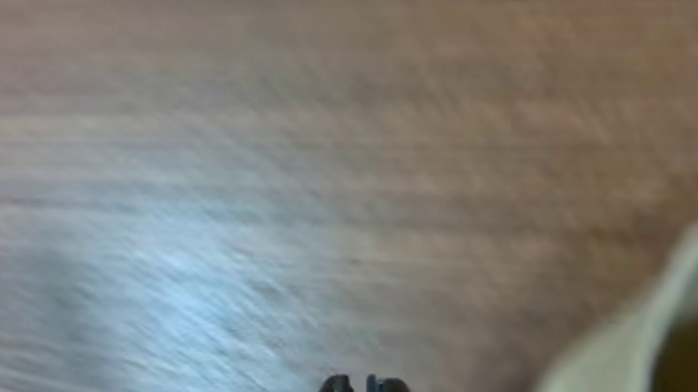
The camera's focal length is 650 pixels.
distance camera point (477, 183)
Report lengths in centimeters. approx. 13.0 cm
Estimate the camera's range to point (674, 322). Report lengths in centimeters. approx. 10.9 cm
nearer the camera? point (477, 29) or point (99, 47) point (477, 29)
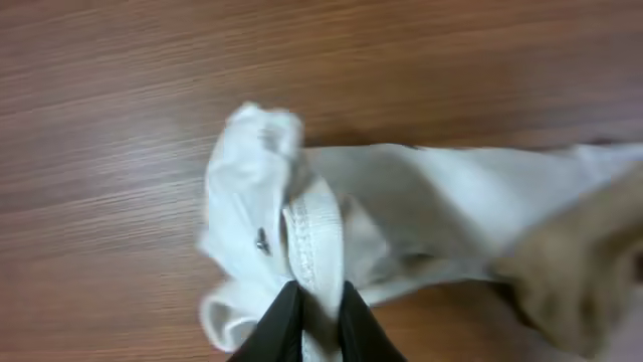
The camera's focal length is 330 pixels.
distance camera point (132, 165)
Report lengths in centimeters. approx. 21.9 cm
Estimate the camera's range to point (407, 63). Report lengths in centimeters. approx. 20.3 cm
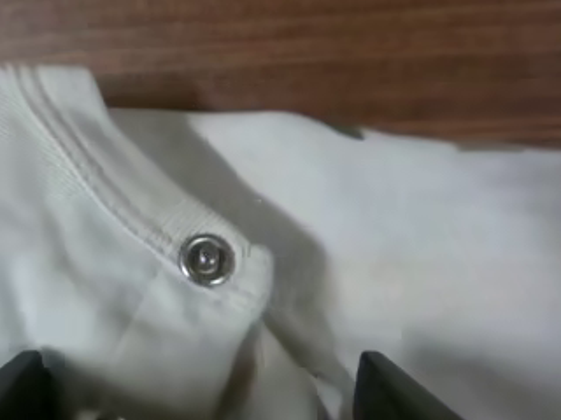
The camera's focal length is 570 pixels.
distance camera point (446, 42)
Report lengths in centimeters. approx. 13.0 cm
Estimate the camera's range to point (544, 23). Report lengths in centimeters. approx. 12.9 cm
